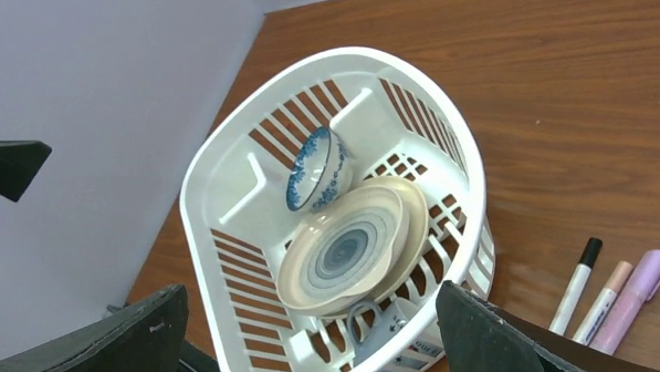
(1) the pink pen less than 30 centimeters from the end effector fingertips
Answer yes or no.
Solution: no
